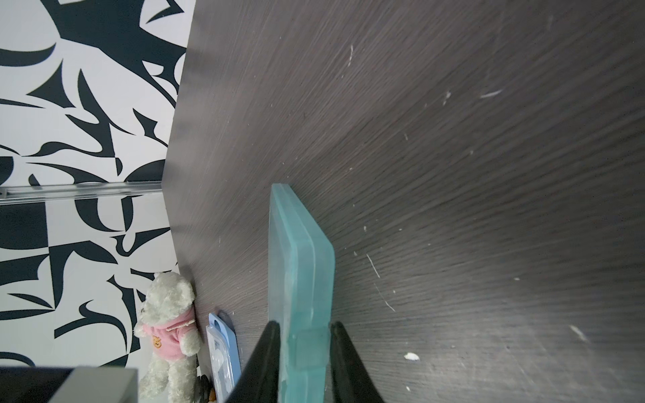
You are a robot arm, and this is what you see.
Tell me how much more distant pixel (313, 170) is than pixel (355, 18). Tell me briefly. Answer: That's about 5.0 cm.
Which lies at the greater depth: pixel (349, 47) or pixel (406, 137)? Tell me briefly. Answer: Farther: pixel (349, 47)
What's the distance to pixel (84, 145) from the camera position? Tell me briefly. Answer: I'd estimate 59.2 cm.
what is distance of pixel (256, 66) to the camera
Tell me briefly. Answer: It's roughly 25.2 cm from the lens.
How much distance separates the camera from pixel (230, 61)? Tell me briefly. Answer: Around 30.1 cm.
